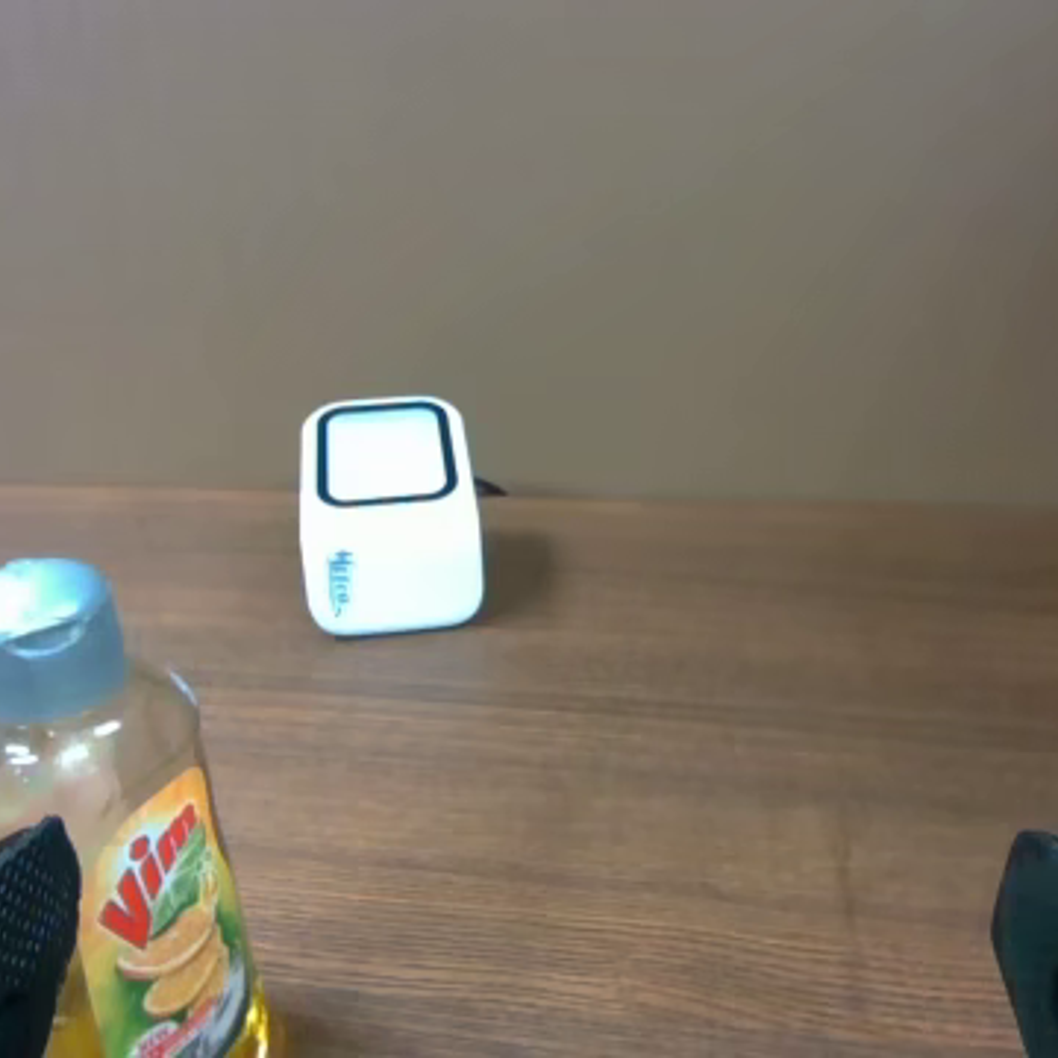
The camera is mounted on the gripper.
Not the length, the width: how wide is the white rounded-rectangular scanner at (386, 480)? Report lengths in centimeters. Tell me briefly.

It measures about 8.8 cm.

